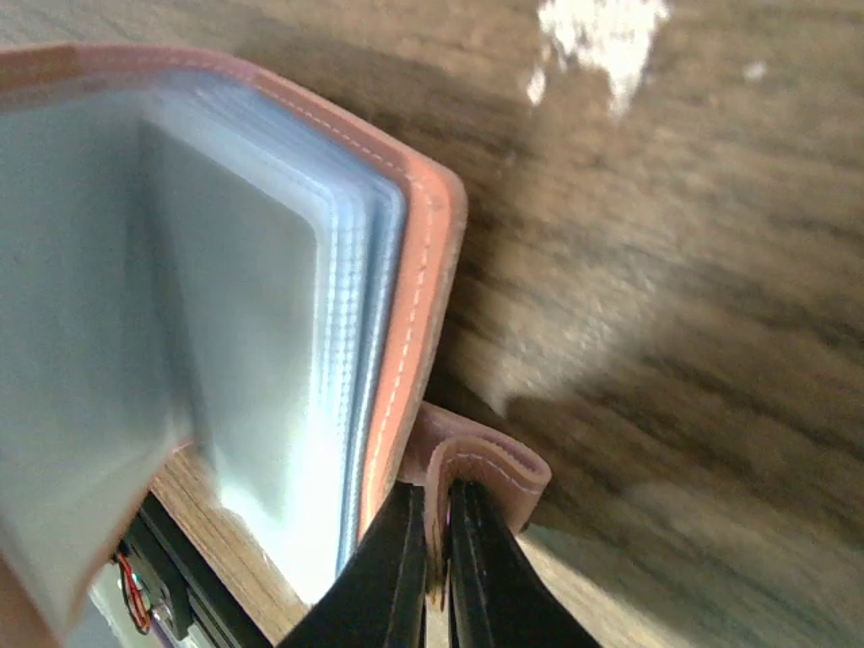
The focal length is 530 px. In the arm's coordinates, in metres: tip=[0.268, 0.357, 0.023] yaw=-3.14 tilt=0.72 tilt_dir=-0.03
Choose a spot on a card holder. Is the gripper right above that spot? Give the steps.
Card holder: at (230, 257)
Going straight down, the gripper lands at: (467, 489)
Error right in the image ~ -0.049 m
Error up in the image ~ 0.040 m
Image right, in the arm's axes = (cos(yaw), sin(yaw)) = (cos(-3.14), sin(-3.14)) = (-1.000, -0.002)
Image up, in the arm's axes = (-sin(yaw), cos(yaw)) = (0.002, -1.000)
Move = error right * image right + error up * image up = -0.049 * (-1.000, -0.002) + 0.040 * (0.002, -1.000) = (0.049, -0.040) m
New position = tip + move = (0.268, 0.357) + (0.049, -0.040) = (0.317, 0.317) m
Length of the move = sqrt(0.049**2 + (-0.040)**2) = 0.063 m
Lined up (within 0.02 m)? 0.063 >= 0.02, so no
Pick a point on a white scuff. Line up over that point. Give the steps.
White scuff: at (601, 34)
Going straight down, the gripper lands at: (467, 489)
Error right in the image ~ 0.018 m
Error up in the image ~ 0.075 m
Image right, in the arm's axes = (cos(yaw), sin(yaw)) = (cos(-3.14), sin(-3.14)) = (-1.000, -0.002)
Image up, in the arm's axes = (-sin(yaw), cos(yaw)) = (0.002, -1.000)
Move = error right * image right + error up * image up = 0.018 * (-1.000, -0.002) + 0.075 * (0.002, -1.000) = (-0.018, -0.075) m
New position = tip + move = (0.268, 0.357) + (-0.018, -0.075) = (0.250, 0.282) m
Length of the move = sqrt((-0.018)**2 + (-0.075)**2) = 0.077 m
Lined up before moving (within 0.02 m)? 0.077 >= 0.02, so no
